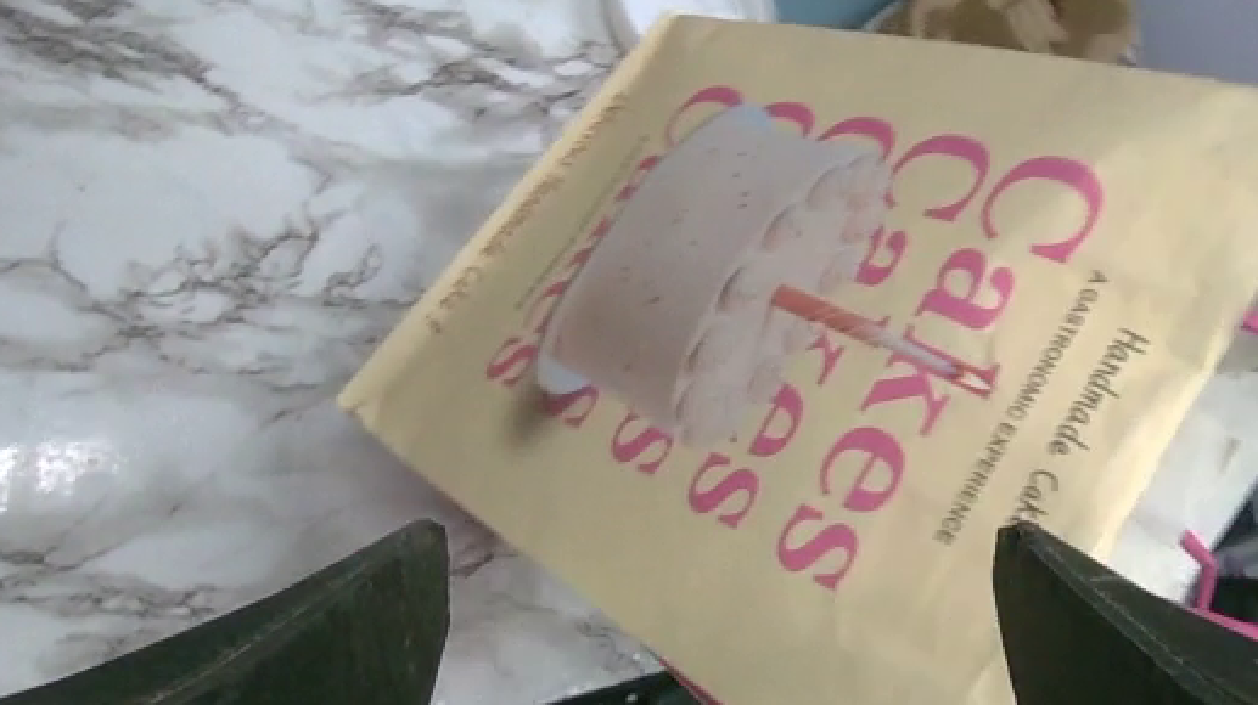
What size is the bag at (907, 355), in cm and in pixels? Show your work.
Real span: about 20.5 cm
Endpoints: (659, 655), (1143, 71)
Apparent span = sqrt((1143 - 659)^2 + (655 - 71)^2) = 758 px
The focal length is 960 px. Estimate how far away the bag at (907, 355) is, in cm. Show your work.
Distance = focal length * real span / apparent span = 960 * 20.5 / 758 = 26.0 cm
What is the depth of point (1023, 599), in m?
0.135
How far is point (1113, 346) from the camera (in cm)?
23.3
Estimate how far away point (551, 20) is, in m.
0.502
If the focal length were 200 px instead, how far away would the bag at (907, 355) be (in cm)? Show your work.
Distance = focal length * real span / apparent span = 200 * 20.5 / 758 = 5.4 cm
